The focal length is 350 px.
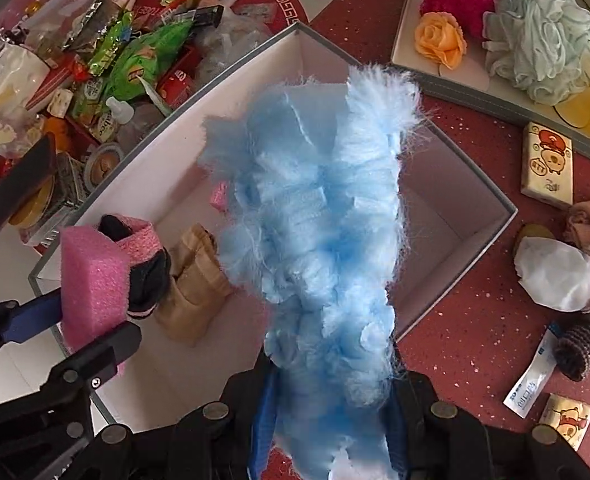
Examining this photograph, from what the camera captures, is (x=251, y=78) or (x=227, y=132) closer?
(x=227, y=132)

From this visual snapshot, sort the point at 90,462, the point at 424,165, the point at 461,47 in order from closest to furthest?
the point at 90,462 → the point at 424,165 → the point at 461,47

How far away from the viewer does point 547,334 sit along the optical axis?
24.2cm

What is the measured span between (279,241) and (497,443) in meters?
0.077

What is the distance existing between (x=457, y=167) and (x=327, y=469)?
0.186m

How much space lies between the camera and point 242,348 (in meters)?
0.277

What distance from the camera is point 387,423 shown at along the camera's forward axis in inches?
3.28

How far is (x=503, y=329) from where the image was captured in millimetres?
253

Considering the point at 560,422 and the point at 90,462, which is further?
the point at 560,422

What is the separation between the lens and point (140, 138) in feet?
1.612

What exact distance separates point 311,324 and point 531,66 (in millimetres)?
310

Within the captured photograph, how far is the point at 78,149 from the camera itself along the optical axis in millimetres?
567

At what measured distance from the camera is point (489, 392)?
9.59 inches

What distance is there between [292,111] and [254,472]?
0.291 ft

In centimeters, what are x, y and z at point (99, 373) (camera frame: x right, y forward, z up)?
(-8.9, 12.7, -5.7)

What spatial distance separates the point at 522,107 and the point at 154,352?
41.1 cm

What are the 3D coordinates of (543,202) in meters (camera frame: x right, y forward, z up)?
(0.236, 0.265, 0.040)

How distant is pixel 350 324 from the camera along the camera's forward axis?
90 mm

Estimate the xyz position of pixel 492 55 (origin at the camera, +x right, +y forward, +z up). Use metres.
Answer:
(0.193, 0.269, 0.191)

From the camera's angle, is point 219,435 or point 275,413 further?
point 275,413

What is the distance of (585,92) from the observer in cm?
25.7

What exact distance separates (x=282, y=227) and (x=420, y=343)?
220 millimetres

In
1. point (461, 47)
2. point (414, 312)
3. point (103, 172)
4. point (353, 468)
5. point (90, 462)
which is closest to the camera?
point (90, 462)
